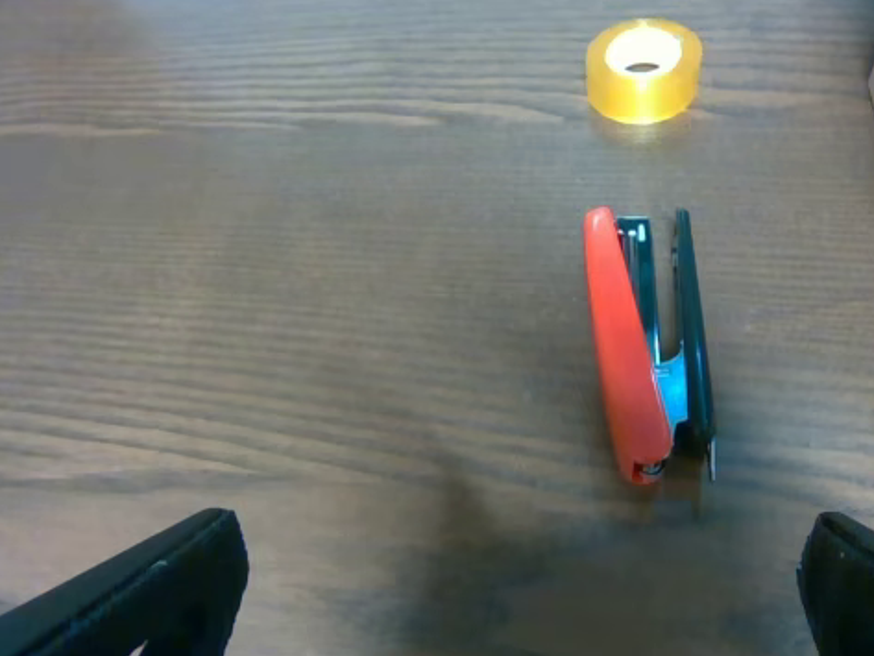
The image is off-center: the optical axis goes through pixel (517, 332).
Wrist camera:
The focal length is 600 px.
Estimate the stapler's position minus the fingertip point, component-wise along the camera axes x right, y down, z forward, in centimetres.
(4.2, -1.7, 8.6)

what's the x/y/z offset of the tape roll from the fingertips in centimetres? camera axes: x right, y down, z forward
(6.1, -16.3, 18.1)

